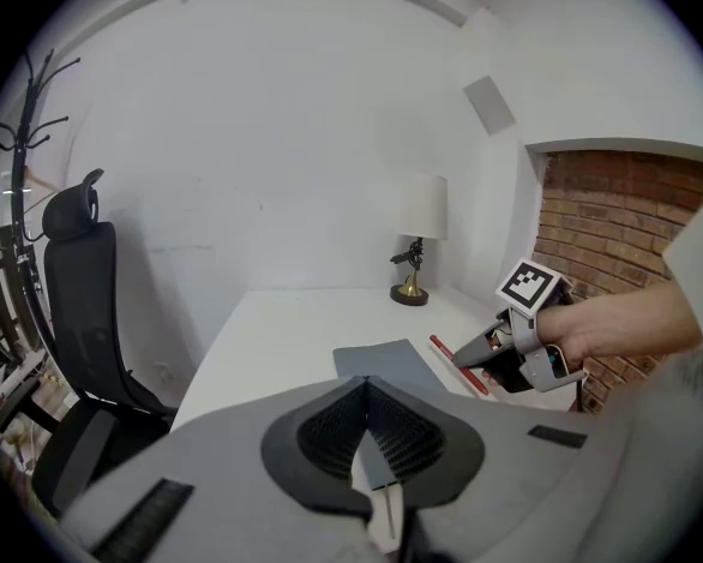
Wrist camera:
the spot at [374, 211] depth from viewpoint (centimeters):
58
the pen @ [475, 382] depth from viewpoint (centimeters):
22
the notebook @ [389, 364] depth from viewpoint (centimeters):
29
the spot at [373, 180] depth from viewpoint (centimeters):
54
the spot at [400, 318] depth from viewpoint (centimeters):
46
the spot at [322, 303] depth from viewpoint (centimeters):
52
